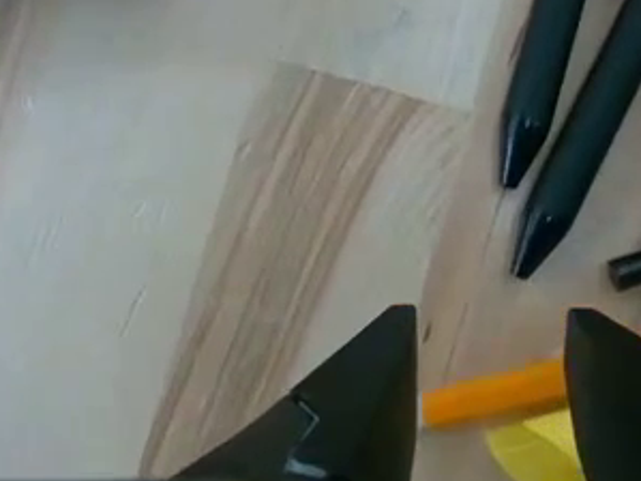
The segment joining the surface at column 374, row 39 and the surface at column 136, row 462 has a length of 9.5 centimetres.
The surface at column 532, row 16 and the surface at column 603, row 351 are 7.4 centimetres apart.
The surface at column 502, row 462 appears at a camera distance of 12.6 centimetres.
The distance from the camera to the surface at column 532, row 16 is 13.0 centimetres.
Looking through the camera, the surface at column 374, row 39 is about 13.8 centimetres away.
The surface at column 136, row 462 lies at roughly 14.2 centimetres from the camera.
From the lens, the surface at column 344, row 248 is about 13.8 centimetres away.
